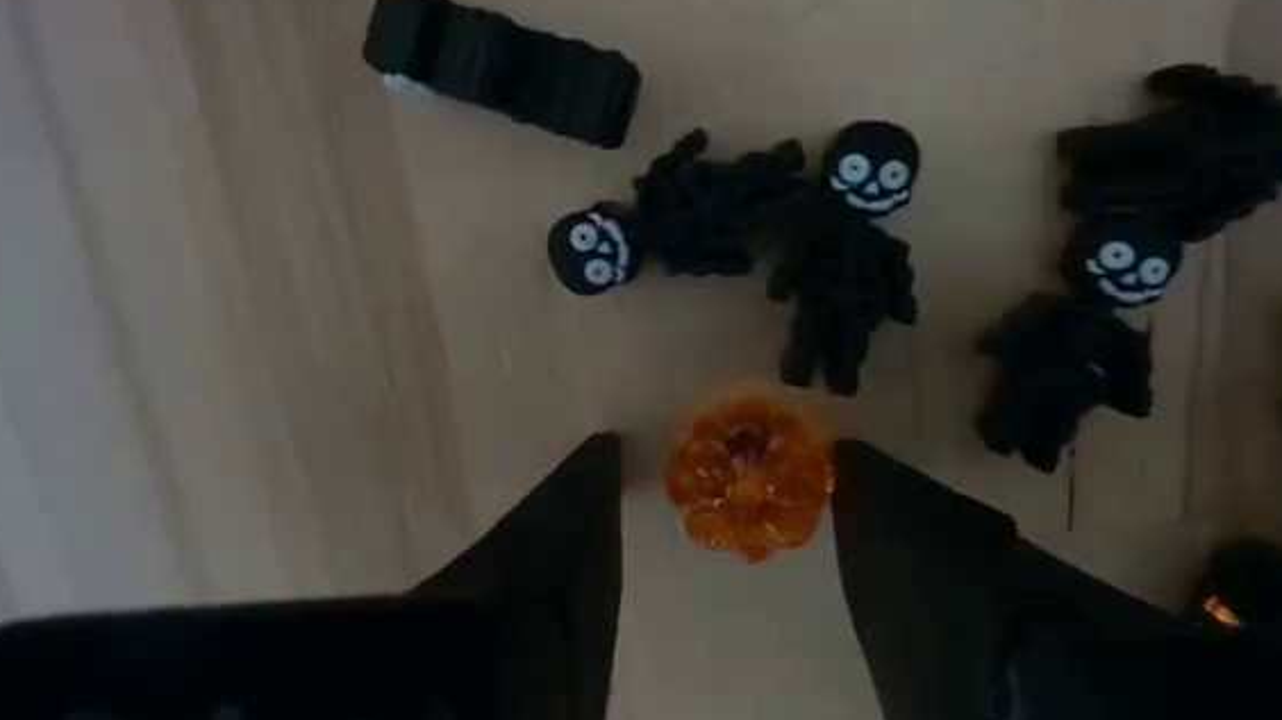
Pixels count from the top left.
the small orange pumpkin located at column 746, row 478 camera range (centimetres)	9.9
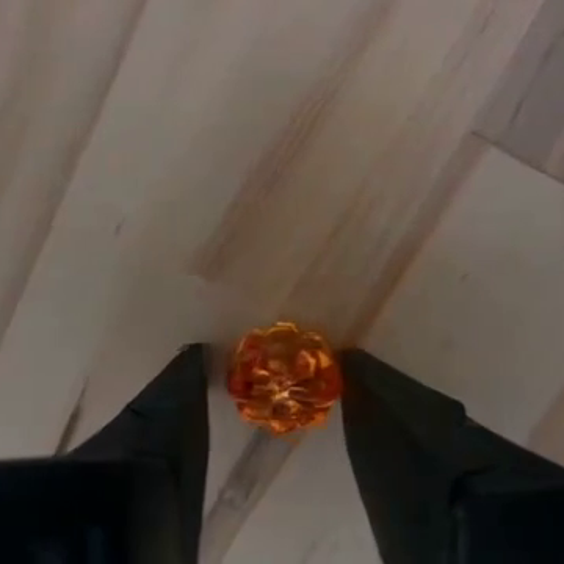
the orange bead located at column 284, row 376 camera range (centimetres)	9.3
